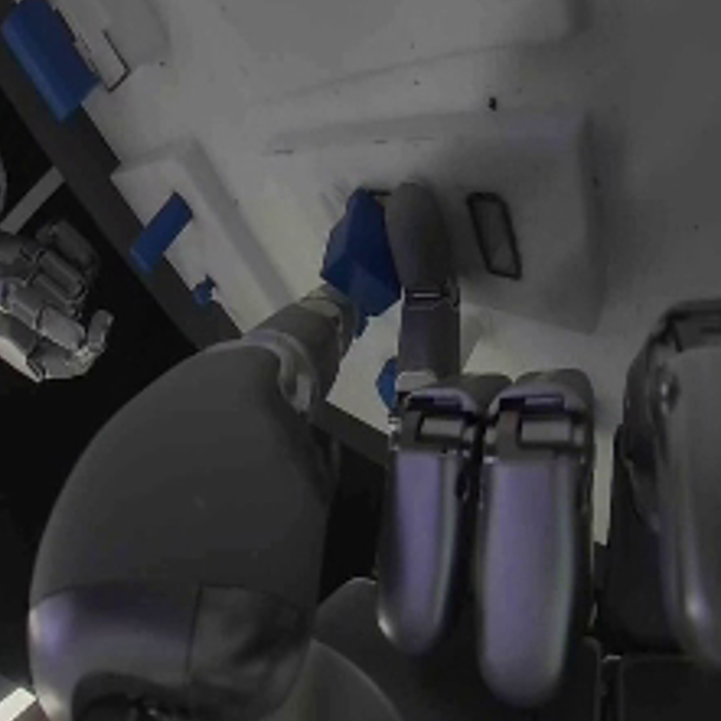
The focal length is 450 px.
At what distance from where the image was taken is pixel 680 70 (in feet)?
0.202

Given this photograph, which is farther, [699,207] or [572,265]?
[572,265]

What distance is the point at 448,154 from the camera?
10.4 centimetres

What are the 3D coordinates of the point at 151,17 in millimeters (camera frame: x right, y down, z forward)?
(-86, -110, 148)

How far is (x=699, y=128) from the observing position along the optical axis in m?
0.066

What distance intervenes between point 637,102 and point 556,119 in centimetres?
1.8

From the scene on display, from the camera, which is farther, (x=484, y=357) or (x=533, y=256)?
(x=484, y=357)

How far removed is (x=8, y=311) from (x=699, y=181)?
1.372 feet

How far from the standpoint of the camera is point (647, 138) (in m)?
0.075

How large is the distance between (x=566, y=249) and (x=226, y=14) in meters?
0.111

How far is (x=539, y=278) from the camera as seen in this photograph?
11.2cm

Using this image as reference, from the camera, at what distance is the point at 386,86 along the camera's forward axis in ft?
0.366

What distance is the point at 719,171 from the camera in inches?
2.66

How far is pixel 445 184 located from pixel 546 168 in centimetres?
3.0

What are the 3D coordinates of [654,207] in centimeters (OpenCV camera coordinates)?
(6.6, -2.7, 8.4)

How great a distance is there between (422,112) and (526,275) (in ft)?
0.148

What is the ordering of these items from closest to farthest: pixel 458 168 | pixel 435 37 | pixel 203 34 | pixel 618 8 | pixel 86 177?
pixel 618 8 → pixel 435 37 → pixel 458 168 → pixel 203 34 → pixel 86 177

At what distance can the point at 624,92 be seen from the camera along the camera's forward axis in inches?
2.84

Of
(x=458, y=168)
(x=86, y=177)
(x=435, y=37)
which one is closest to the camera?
(x=435, y=37)

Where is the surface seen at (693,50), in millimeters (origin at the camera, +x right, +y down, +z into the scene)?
(59, -44, 58)

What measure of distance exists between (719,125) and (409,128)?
75 millimetres

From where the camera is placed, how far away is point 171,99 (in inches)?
7.43

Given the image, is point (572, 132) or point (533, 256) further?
point (533, 256)
